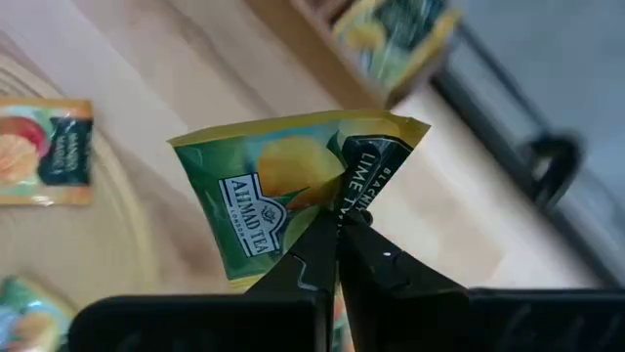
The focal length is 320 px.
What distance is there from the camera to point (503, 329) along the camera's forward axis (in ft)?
0.115

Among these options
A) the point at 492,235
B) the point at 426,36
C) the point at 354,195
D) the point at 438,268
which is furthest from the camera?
the point at 492,235

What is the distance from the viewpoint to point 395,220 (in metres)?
0.260

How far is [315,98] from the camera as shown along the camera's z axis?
257 millimetres

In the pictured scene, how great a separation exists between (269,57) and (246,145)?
0.579 ft

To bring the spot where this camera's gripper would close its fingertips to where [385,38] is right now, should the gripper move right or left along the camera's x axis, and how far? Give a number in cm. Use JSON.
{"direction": "right", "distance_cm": 4.3}

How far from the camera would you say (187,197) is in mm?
217

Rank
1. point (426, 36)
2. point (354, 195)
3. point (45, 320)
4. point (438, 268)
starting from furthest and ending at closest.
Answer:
1. point (438, 268)
2. point (426, 36)
3. point (45, 320)
4. point (354, 195)

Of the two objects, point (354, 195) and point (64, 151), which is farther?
point (64, 151)

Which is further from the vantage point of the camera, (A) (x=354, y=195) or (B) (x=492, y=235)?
(B) (x=492, y=235)

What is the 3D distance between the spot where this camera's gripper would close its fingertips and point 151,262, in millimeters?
153

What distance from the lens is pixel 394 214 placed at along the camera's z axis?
0.855 feet

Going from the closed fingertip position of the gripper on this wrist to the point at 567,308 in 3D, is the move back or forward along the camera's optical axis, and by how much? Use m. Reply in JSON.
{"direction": "back", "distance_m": 0.075}

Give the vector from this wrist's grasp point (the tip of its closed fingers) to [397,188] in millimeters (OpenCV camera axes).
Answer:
(62, -7, 156)

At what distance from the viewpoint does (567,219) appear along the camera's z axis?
298 millimetres

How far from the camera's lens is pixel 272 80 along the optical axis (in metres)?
0.249

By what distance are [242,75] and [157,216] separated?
119 millimetres

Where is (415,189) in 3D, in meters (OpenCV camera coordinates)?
(0.088, 0.012, 0.270)

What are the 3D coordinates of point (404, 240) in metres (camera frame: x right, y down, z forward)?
(0.076, 0.053, 0.260)

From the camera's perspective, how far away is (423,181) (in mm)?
273

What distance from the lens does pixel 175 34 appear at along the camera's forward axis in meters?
0.233

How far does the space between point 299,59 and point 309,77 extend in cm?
1.7

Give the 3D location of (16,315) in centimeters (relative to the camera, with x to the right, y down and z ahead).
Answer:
(-16.4, 7.8, 17.5)

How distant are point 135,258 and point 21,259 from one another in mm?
59

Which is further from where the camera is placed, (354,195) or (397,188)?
(397,188)

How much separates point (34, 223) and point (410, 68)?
259 mm
